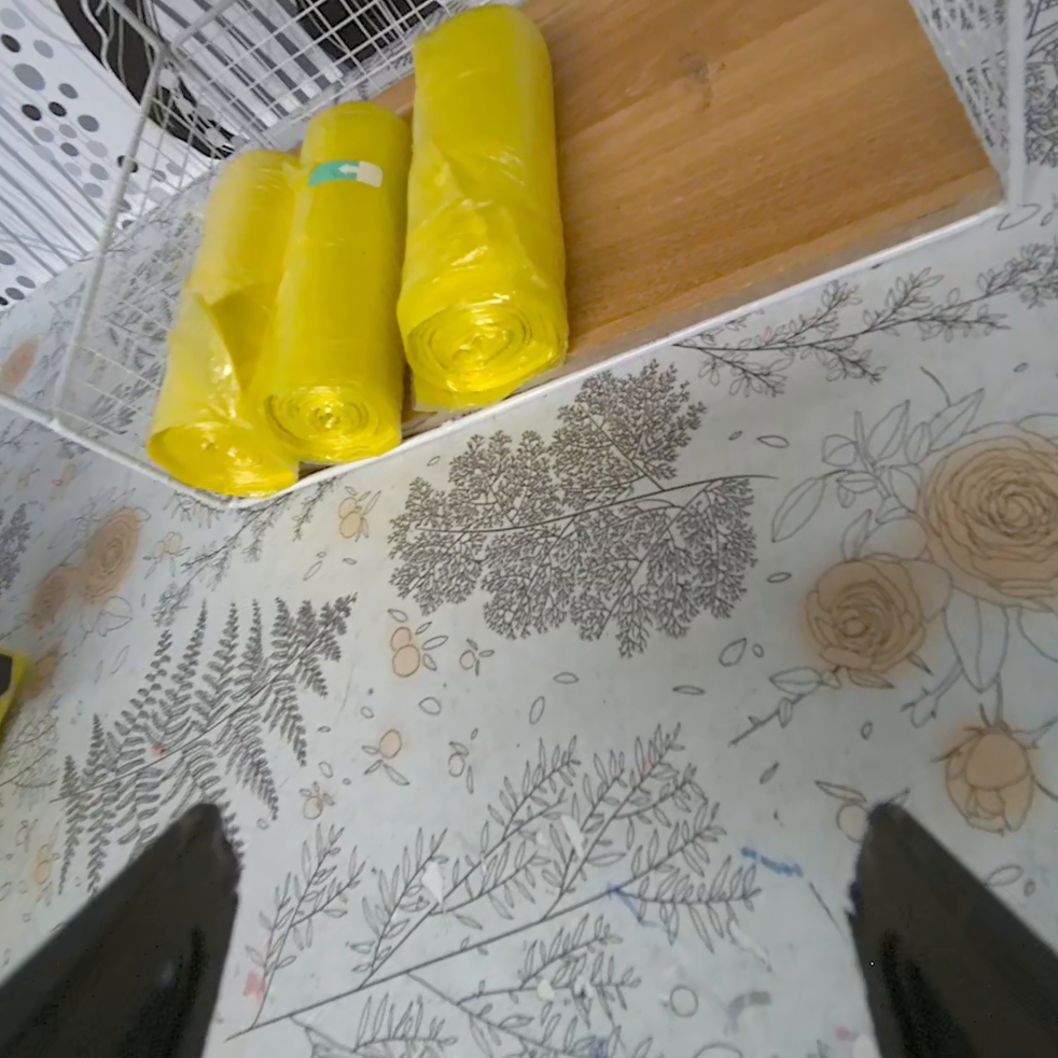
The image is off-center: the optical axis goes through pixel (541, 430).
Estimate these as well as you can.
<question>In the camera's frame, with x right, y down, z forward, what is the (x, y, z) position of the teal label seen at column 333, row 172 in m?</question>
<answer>-0.080, -0.092, 0.277</answer>
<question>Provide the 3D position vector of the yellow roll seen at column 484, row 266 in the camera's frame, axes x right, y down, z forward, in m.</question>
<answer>-0.017, -0.046, 0.216</answer>
